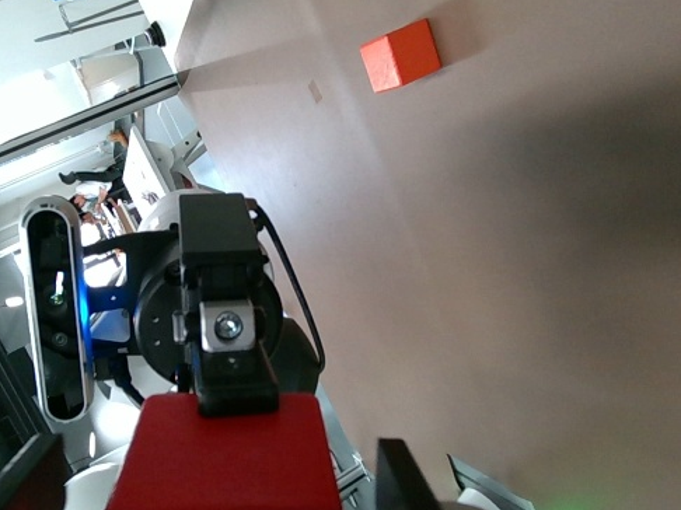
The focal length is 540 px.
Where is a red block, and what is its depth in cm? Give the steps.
Pixel: (224, 503)
Opposite edges: (115, 491), (336, 491)
Span in the image = 336 - 115 = 221 px
Real span ≈ 7.0 cm
Distance from the camera = focal length · real span / span in the image = 540 · 7.0 / 221 = 17.1 cm
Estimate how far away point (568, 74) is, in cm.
40.1
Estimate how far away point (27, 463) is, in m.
0.131
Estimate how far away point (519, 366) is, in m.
0.616
